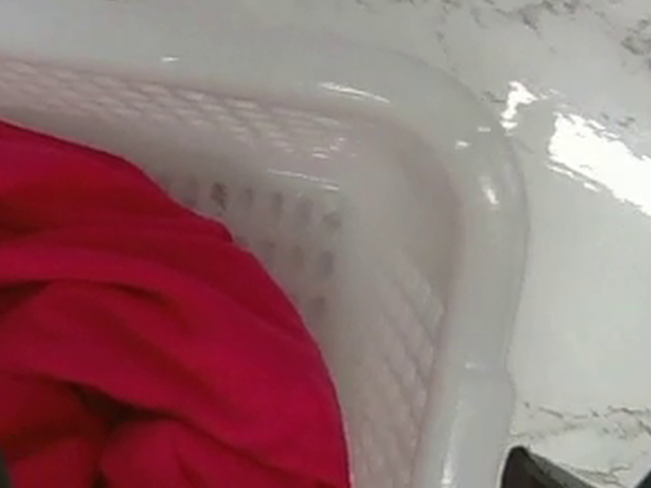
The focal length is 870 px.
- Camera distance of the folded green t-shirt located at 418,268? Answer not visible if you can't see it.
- not visible
